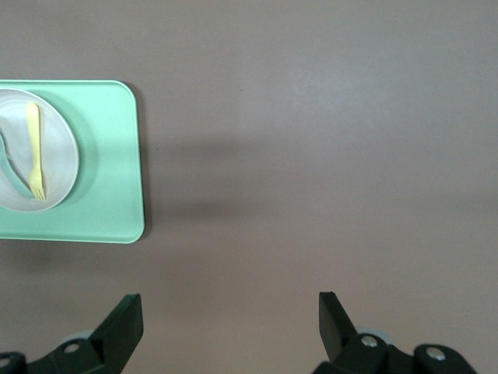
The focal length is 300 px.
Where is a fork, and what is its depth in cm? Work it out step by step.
Position in the image: (35, 179)
Endpoints: (30, 102), (37, 198)
Span in the image = √((37 − 30)² + (198 − 102)²) = 96 px
Actual span ≈ 15.8 cm
Distance = focal length × actual span ÷ span in the image = 300 × 15.8 ÷ 96 = 49.4 cm
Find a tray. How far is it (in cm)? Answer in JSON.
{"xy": [101, 210], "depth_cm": 51.3}
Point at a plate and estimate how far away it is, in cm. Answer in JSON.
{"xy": [59, 147], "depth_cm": 49.1}
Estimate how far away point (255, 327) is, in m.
0.548
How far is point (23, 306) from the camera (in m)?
0.574
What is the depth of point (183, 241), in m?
0.519
